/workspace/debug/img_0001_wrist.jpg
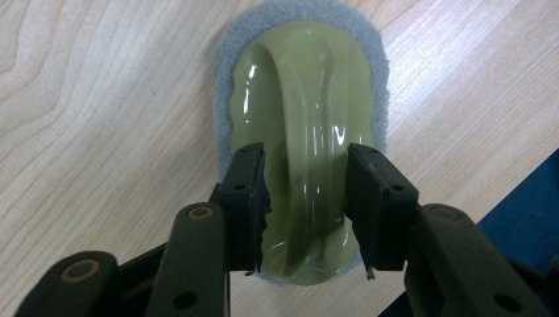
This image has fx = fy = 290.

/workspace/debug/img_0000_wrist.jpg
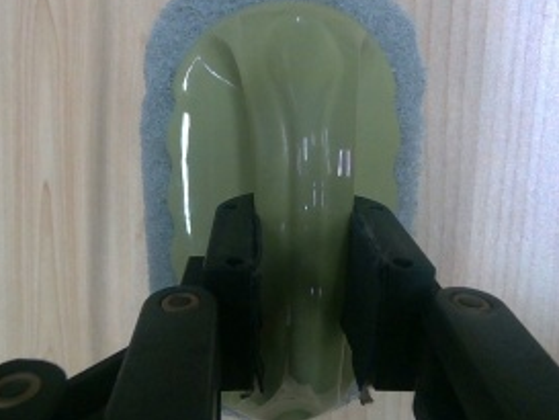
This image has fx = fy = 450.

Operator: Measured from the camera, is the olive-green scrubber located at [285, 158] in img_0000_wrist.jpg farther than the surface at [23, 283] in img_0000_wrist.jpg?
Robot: no
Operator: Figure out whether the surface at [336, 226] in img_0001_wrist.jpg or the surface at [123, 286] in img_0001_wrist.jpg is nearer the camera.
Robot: Checking the surface at [123, 286] in img_0001_wrist.jpg against the surface at [336, 226] in img_0001_wrist.jpg, the one with less depth is the surface at [123, 286] in img_0001_wrist.jpg.
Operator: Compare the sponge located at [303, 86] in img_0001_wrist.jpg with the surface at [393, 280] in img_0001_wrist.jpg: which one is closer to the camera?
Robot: When the sponge located at [303, 86] in img_0001_wrist.jpg and the surface at [393, 280] in img_0001_wrist.jpg are compared by distance to the camera, the closer is the sponge located at [303, 86] in img_0001_wrist.jpg.
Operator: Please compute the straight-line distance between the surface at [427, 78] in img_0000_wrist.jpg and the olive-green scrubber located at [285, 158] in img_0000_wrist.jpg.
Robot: The Euclidean distance from the surface at [427, 78] in img_0000_wrist.jpg to the olive-green scrubber located at [285, 158] in img_0000_wrist.jpg measures 11 cm.
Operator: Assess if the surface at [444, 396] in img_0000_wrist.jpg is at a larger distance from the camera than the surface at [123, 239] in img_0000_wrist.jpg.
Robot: no
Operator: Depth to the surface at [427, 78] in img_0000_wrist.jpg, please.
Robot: The surface at [427, 78] in img_0000_wrist.jpg sits 18 cm from the camera.
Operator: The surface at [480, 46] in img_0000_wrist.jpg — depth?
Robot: The distance from the camera to the surface at [480, 46] in img_0000_wrist.jpg is 18 cm.
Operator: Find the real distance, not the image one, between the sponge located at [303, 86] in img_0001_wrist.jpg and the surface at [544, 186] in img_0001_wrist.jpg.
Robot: Measured point to point, the sponge located at [303, 86] in img_0001_wrist.jpg and the surface at [544, 186] in img_0001_wrist.jpg are 22 cm apart.
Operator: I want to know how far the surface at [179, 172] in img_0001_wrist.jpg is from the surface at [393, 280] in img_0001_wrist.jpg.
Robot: The distance from the surface at [179, 172] in img_0001_wrist.jpg to the surface at [393, 280] in img_0001_wrist.jpg is 14 cm.
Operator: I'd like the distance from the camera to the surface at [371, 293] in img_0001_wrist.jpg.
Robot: In camera coordinates, the surface at [371, 293] in img_0001_wrist.jpg has a depth of 18 cm.
